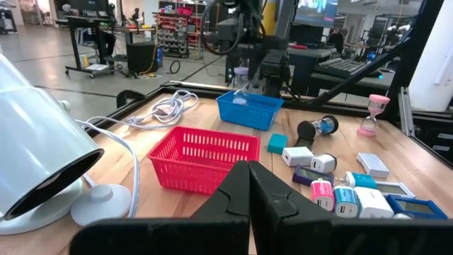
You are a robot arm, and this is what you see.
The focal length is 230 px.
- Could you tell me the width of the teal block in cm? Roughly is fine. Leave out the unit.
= 3
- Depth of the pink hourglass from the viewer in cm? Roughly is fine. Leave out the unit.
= 55
